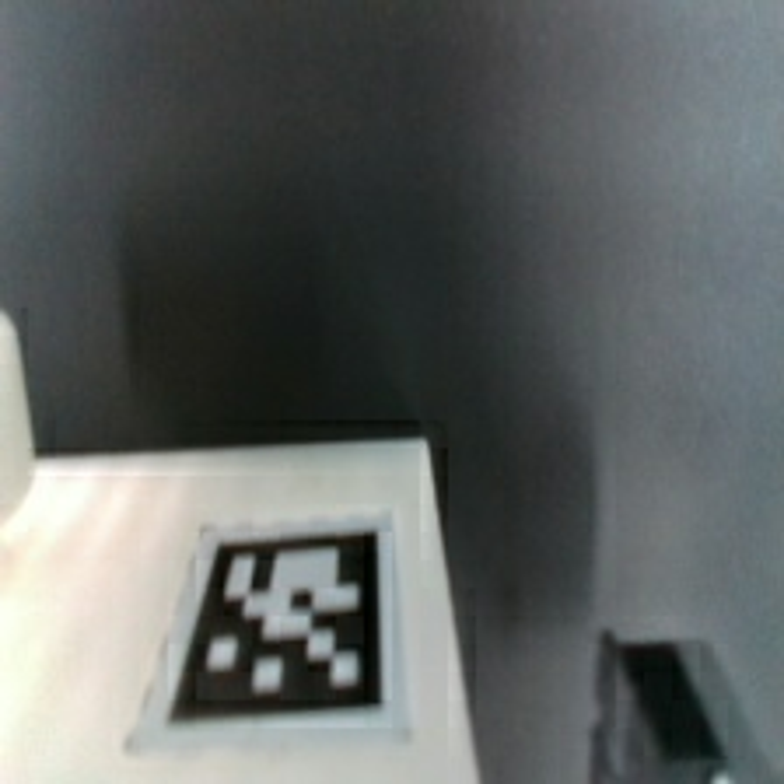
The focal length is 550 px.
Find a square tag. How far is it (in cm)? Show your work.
Location: (288, 631)
Edge pixels: (170, 637), (398, 625)
Size in the image = sqrt((398 - 170)**2 + (637 - 625)**2) = 228 px
Physical size ~ 2.6 cm
Distance from the camera = focal length * physical size / size in the image = 550 * 2.6 / 228 = 6.3 cm
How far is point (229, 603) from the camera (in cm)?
6.6
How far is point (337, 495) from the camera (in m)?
0.079
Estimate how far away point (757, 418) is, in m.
0.089
